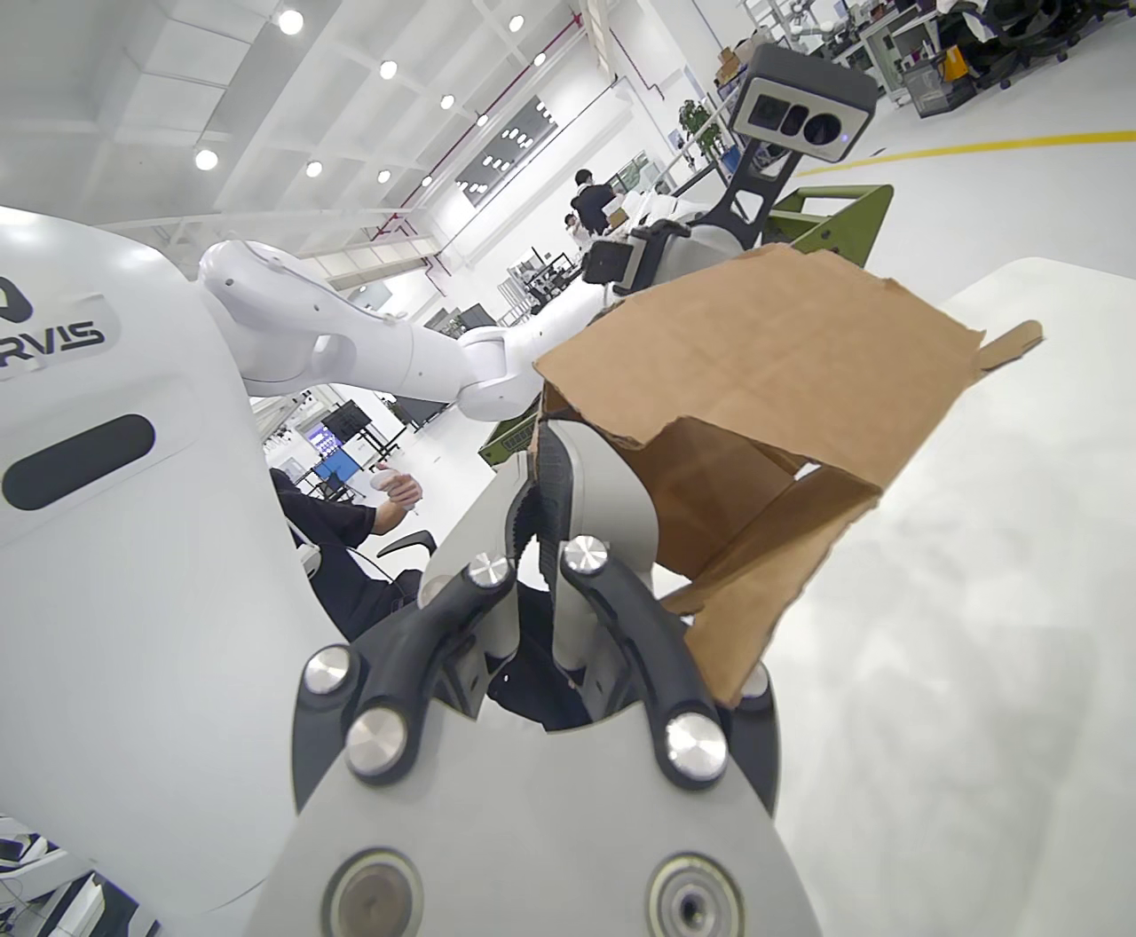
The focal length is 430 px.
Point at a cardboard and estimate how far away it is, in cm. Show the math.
Location: (767, 389)
Opposite edges: (627, 299), (871, 506)
Apparent span = √((871 - 627)² + (506 - 299)²) = 320 px
Actual span ≈ 8.4 cm
Distance from the camera = focal length · actual span / apparent span = 430 · 8.4 / 320 = 11.3 cm
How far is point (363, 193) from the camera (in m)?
5.805
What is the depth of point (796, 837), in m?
0.260
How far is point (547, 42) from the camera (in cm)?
552.4
